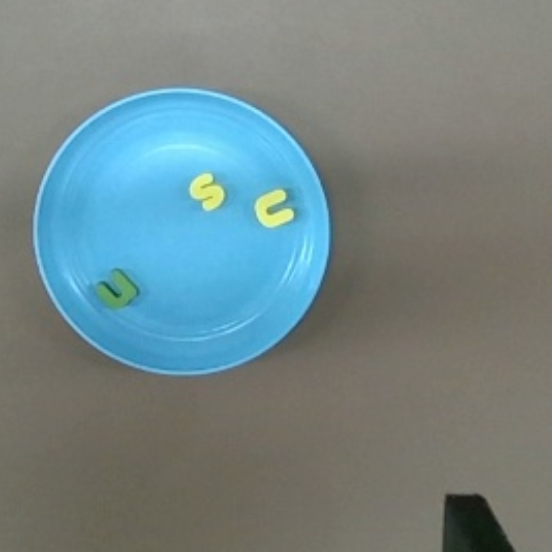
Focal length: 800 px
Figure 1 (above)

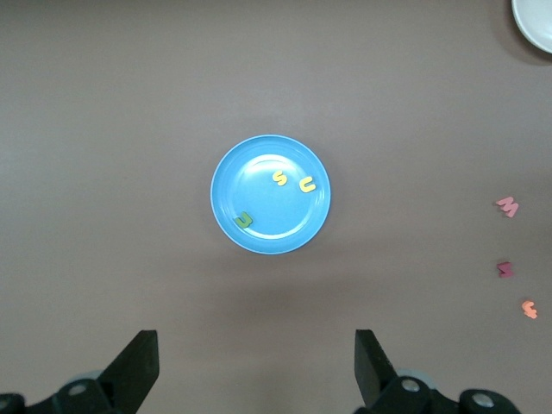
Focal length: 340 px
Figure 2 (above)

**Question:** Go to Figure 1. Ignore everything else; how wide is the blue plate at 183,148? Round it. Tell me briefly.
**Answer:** That'd be about 20 centimeters.

